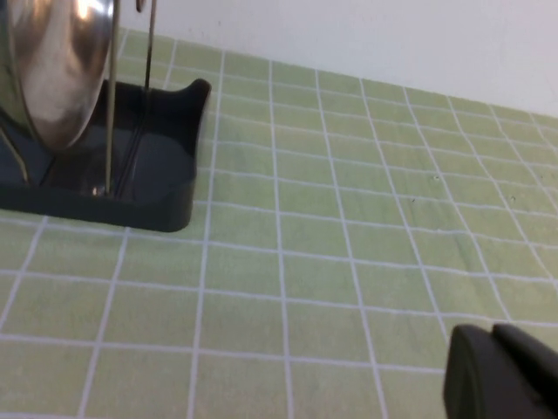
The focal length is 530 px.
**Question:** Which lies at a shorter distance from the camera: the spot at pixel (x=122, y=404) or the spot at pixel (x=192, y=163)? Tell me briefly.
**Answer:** The spot at pixel (x=122, y=404) is closer to the camera.

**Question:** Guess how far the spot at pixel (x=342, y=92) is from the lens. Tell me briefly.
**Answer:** The camera is 53.5 centimetres from the spot at pixel (x=342, y=92).

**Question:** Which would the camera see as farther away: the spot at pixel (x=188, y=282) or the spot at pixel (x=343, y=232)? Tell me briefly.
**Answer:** I think the spot at pixel (x=343, y=232).

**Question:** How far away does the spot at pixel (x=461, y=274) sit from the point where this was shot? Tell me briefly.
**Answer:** Maybe 38.3 centimetres.

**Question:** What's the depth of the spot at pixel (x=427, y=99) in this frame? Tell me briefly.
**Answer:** Approximately 56.9 centimetres.

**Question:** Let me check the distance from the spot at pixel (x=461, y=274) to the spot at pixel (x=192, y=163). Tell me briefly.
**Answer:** It comes to 21.5 centimetres.

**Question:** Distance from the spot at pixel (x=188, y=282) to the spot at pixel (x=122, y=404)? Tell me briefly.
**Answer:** Best guess: 8.3 centimetres.

